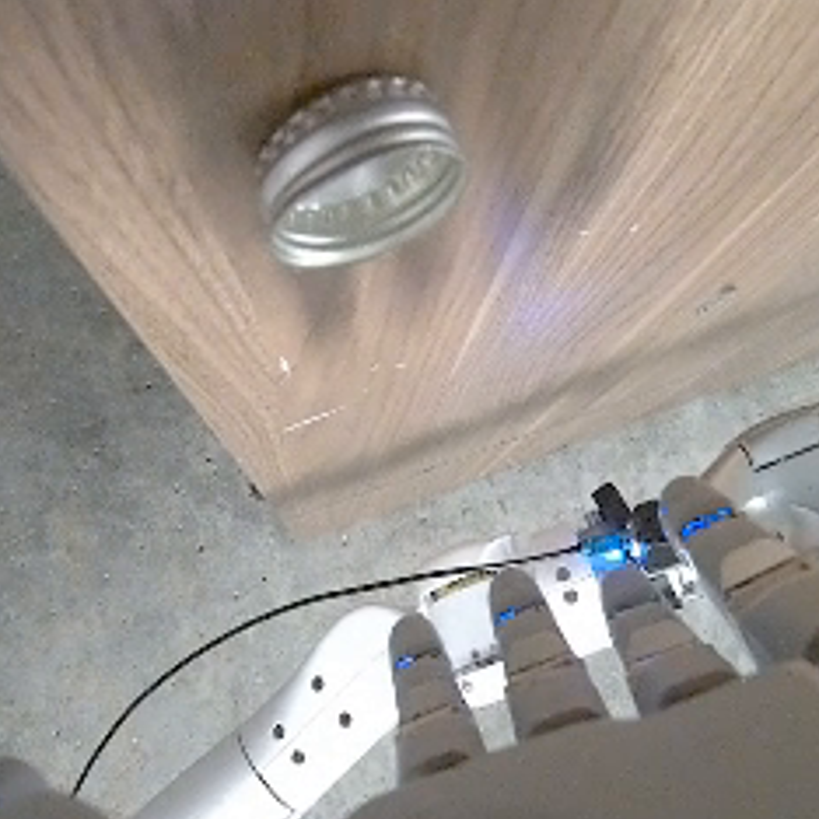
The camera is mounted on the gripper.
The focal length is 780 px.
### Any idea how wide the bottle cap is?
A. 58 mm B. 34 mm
B

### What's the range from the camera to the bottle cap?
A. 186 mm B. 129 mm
B

